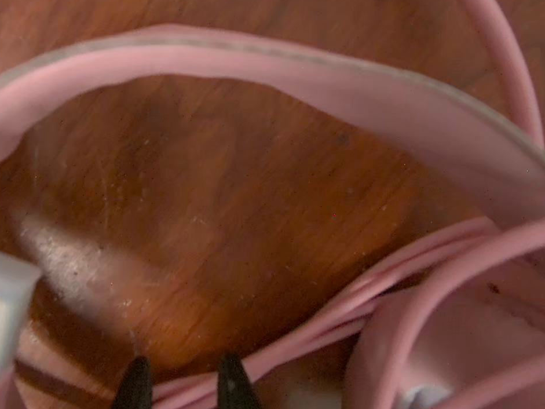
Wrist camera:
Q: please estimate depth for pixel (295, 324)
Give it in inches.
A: 5.9 in
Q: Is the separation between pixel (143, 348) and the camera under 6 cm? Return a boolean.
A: false
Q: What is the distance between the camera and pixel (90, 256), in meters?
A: 0.106 m
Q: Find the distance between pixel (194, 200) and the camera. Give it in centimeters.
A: 11.3 cm
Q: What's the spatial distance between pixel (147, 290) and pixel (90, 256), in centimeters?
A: 2.1 cm
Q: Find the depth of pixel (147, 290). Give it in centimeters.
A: 11.9 cm
